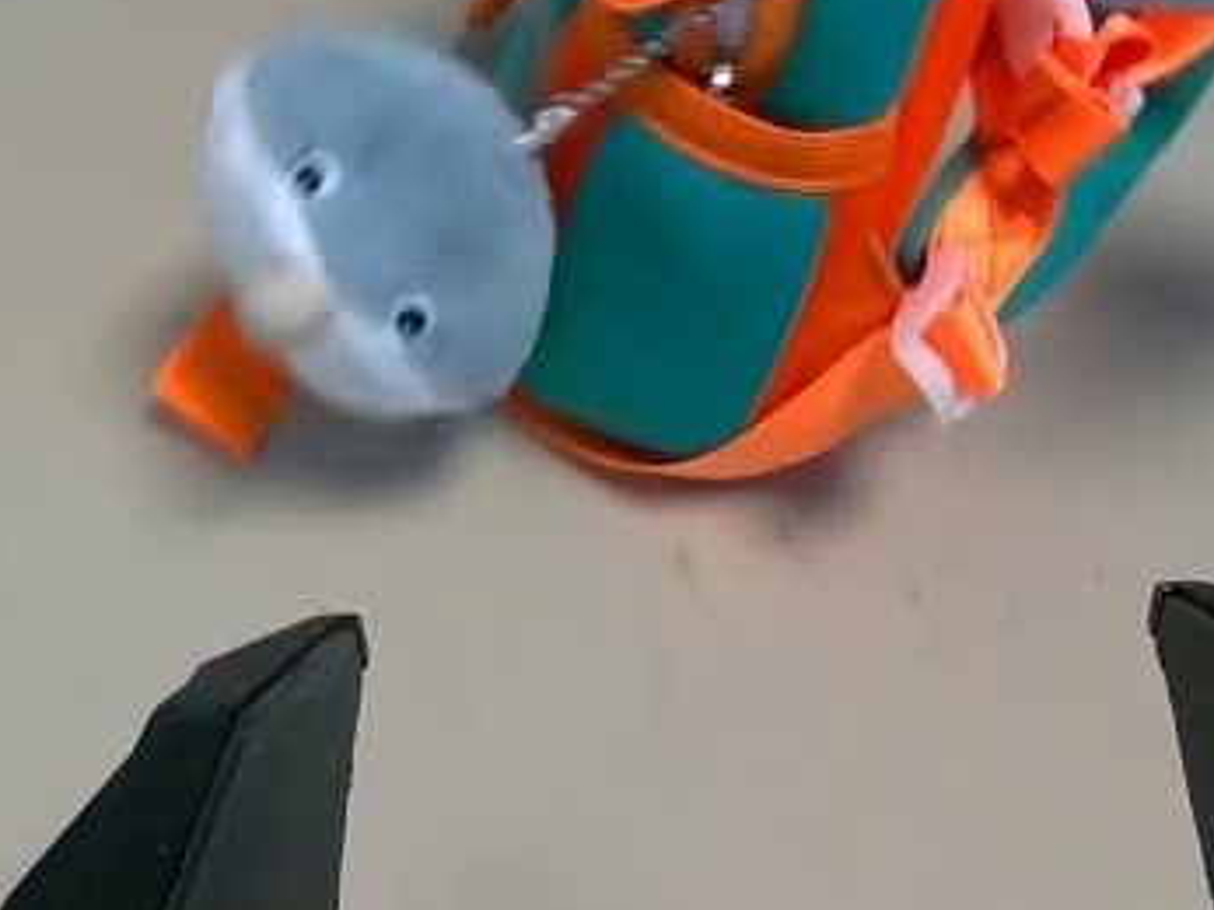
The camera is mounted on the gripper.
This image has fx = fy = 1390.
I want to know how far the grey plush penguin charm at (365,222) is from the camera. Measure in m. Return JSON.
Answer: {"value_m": 0.269}
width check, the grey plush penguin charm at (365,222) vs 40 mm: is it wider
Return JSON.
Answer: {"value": true}
